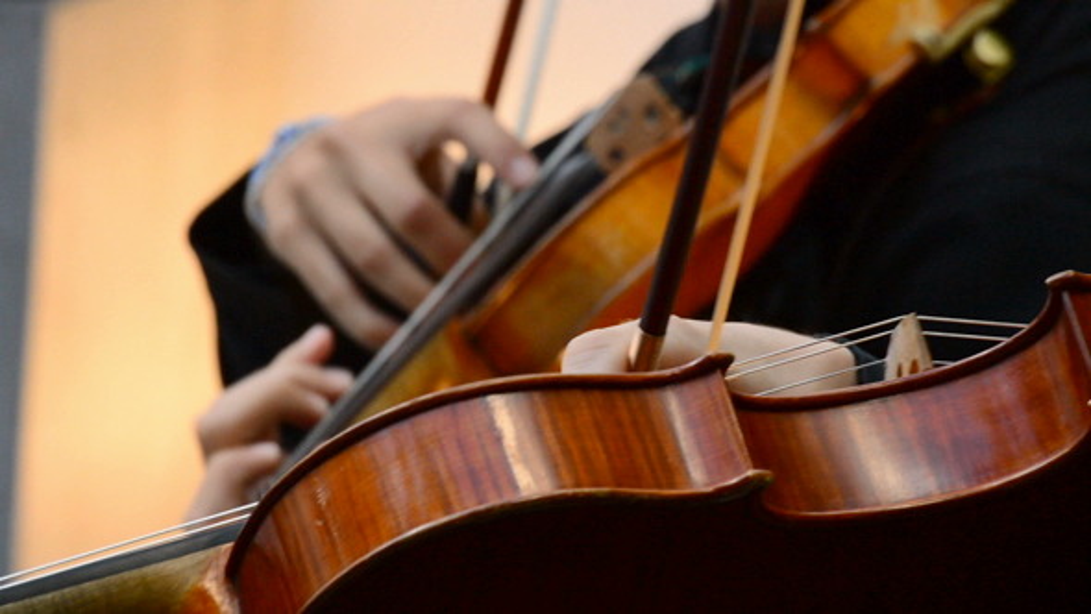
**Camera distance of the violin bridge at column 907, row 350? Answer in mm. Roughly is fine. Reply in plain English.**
Estimated at 763 millimeters.

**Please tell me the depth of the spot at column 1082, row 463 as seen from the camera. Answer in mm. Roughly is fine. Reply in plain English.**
722 millimeters, roughly.

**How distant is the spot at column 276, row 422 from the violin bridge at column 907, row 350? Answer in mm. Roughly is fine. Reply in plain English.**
405 millimeters

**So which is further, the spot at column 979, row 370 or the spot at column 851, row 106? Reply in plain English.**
the spot at column 851, row 106

